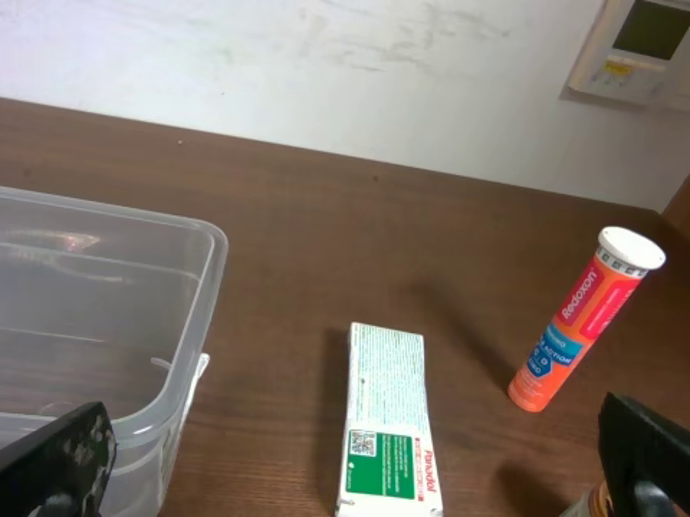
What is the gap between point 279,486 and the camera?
0.799 feet

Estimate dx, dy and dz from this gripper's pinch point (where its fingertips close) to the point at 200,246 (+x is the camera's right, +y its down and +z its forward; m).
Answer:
(-0.075, -0.041, 0.152)

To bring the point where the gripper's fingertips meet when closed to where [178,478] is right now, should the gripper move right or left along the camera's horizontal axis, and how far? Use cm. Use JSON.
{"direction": "left", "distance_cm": 8.3}

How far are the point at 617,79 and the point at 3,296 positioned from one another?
673 millimetres

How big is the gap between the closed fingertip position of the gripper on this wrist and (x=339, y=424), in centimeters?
20.0

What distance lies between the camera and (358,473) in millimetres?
230

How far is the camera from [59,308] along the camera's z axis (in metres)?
0.28

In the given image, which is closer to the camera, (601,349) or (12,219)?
(12,219)

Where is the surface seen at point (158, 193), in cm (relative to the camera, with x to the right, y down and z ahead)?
(-18.0, -6.3, 44.6)

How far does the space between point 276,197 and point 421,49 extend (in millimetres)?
250

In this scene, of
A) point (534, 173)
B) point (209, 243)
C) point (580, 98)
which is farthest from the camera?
point (534, 173)

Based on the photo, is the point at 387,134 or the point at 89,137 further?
the point at 387,134

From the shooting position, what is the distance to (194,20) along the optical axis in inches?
20.04

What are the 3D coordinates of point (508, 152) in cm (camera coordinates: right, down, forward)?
(22.1, -14.3, 63.4)

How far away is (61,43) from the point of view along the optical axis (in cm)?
51.1

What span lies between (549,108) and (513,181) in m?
0.11

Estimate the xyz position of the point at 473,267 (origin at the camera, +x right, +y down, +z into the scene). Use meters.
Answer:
(0.127, 0.009, 0.464)

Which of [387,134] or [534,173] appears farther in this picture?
[534,173]

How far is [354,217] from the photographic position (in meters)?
0.49

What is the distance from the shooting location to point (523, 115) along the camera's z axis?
23.77 inches

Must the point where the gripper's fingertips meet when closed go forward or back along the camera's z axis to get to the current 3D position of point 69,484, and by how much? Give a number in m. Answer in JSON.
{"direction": "back", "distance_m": 0.018}

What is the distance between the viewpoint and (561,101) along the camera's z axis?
59.7 centimetres

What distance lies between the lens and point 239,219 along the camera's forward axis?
440mm

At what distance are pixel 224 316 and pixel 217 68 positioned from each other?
0.34 metres

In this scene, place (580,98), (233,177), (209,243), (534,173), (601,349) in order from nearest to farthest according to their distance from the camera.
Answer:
(209,243)
(601,349)
(233,177)
(580,98)
(534,173)

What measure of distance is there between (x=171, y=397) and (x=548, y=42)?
580 mm

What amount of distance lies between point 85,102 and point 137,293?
1.304 feet
